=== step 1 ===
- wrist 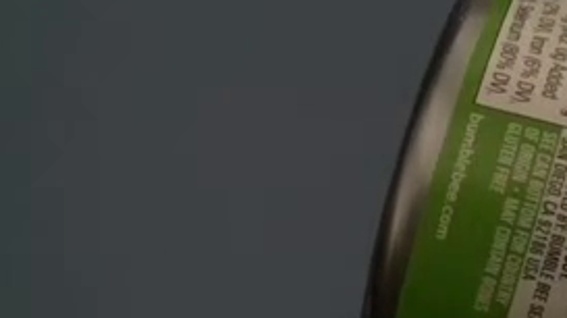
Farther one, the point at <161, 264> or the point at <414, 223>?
the point at <161, 264>
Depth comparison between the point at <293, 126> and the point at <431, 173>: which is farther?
the point at <293, 126>
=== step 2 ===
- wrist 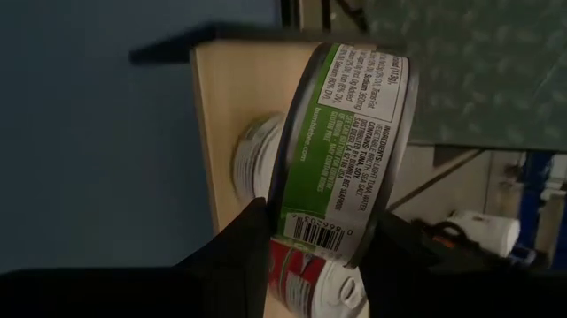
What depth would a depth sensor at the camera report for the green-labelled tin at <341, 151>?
8.0 cm
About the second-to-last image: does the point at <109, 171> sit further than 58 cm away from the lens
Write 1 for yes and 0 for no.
0
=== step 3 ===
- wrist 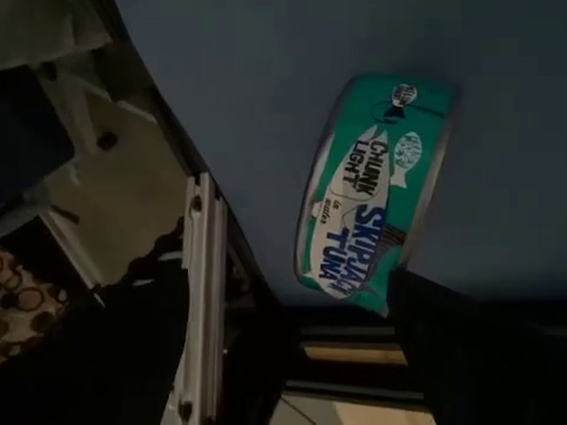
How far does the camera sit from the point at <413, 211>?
12.0 cm
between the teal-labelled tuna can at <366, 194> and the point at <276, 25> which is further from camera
the point at <276, 25>
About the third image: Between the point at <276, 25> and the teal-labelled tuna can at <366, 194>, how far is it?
9.3 cm
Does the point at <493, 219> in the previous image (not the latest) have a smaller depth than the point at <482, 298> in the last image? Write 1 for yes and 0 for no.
0
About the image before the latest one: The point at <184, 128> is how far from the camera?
32.9 cm
